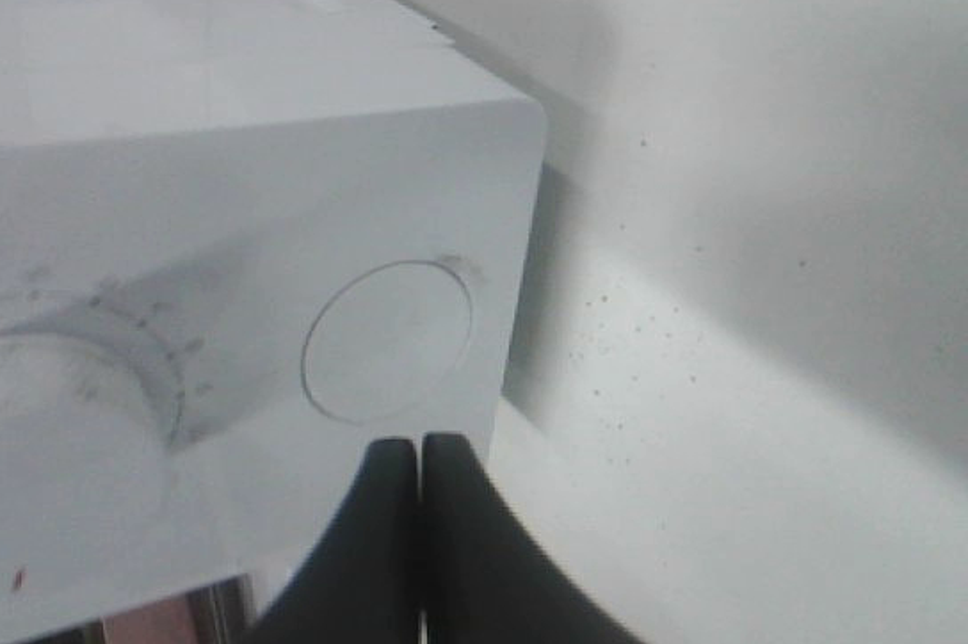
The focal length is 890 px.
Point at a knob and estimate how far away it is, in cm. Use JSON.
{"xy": [16, 452], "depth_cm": 11.7}
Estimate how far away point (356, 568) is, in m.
0.08
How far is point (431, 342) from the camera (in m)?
0.17
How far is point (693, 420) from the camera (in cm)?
16.2
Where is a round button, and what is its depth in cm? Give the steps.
Location: (390, 342)
Edge pixels: (318, 409), (453, 275)
Span in pixels = sqrt((453 - 318)^2 + (409 - 275)^2) = 190 px
Physical span ≈ 3.4 cm
Distance from the camera = focal length * physical span / span in pixels = 890 * 3.4 / 190 = 15.9 cm
